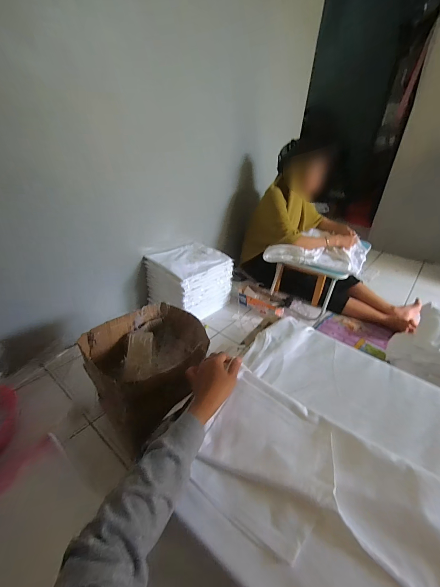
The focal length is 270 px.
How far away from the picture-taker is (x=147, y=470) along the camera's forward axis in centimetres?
34.1

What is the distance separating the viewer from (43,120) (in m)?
0.845

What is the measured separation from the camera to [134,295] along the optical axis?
1302mm

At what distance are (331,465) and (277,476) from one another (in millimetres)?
85

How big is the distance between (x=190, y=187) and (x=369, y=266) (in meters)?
1.413

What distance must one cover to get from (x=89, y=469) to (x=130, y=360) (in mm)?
317

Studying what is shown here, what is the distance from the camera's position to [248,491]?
0.408 metres

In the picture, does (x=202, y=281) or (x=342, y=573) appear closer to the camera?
(x=342, y=573)

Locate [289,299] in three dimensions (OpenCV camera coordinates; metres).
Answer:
(0.344, 0.029, 1.340)

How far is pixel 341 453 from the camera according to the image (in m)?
0.433

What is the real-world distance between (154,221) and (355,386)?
3.508ft

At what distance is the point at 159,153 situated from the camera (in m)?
1.231

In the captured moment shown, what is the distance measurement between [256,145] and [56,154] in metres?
1.084

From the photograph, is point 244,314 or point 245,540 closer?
point 245,540

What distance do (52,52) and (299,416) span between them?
1207 mm

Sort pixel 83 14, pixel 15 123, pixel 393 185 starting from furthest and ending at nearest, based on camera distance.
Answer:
pixel 393 185, pixel 83 14, pixel 15 123

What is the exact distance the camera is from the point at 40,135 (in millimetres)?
843

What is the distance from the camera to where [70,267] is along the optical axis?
1069 mm

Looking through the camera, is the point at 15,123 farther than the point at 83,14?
No

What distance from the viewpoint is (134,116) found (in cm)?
110.1

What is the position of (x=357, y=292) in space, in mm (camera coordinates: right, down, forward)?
(726, -7, 1427)

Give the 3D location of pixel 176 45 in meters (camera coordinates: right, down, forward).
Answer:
(-0.182, -1.027, 1.119)

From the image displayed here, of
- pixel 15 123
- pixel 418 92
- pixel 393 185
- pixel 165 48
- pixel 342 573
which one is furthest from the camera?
pixel 393 185
